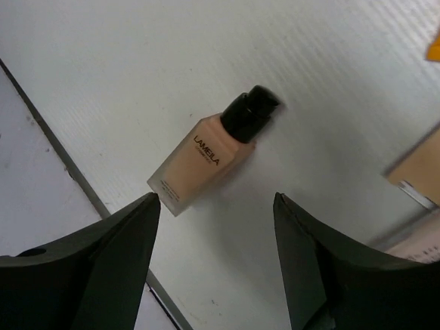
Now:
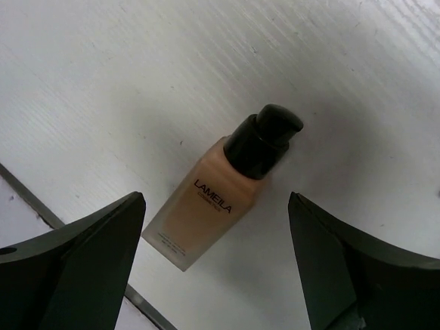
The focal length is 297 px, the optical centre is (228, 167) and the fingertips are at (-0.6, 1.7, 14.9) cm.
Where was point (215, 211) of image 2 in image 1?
[206, 163]
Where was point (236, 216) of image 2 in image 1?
[221, 168]
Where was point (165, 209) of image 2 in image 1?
[169, 160]
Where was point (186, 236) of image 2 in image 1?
[181, 184]
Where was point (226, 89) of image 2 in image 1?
[230, 75]
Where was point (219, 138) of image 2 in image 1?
[220, 114]
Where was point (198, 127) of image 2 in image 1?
[205, 103]
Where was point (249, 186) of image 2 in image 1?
[235, 145]
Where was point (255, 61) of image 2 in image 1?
[254, 54]
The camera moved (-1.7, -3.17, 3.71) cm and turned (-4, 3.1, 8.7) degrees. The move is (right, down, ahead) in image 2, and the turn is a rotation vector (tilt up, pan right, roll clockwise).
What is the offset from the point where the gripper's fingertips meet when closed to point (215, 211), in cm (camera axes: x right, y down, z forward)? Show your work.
Same point in image 1: (206, 163)
Lens distortion: small
With the camera's turn undone = (206, 163) rotated by (4, -3.1, -8.7) degrees = (188, 147)
Disparity in y = 147 − 211 = -64 px
Pixels from centre = 147 − 167 = -20 px
Depth = (focal length × move down − pixels from centre × move ahead) / disparity = (297 × (-3.17) − (-20) × 3.71) / (-64) = (-941.49 − (-74.2)) / (-64) = -867.29 / (-64) = 13.6 cm
Right of the camera = (x − centre x) × depth / focal length = (215 − 228) × 13.6 / 297 = -0.6 cm
Down from the camera = (y − centre y) × depth / focal length = (211 − 167) × 13.6 / 297 = 2.0 cm
Offset = (right, down, depth) − fingertips = (-0.6, 2.0, 13.6) − (-0.6, 1.7, 14.9) = (0.0, 0.3, -1.3) cm
Would the fingertips close on that exact spot? yes
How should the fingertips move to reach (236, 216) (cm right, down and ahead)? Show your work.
Same point in image 1: (221, 168)
Lens distortion: small
With the camera's turn undone = (221, 168) rotated by (4, -3.1, -8.7) degrees = (204, 150)
Disparity in y = 150 − 216 = -66 px
Pixels from centre = 150 − 167 = -17 px
Depth = (focal length × move down − pixels from centre × move ahead) / disparity = (297 × (-3.17) − (-17) × 3.71) / (-66) = (-941.49 − (-63.07)) / (-66) = -878.42 / (-66) = 13.3 cm
Right of the camera = (x − centre x) × depth / focal length = (236 − 228) × 13.3 / 297 = 0.4 cm
Down from the camera = (y − centre y) × depth / focal length = (216 − 167) × 13.3 / 297 = 2.2 cm
Offset = (right, down, depth) − fingertips = (0.4, 2.2, 13.3) − (-0.6, 1.7, 14.9) = (1.0, 0.5, -1.6) cm
Would the fingertips close on that exact spot? yes
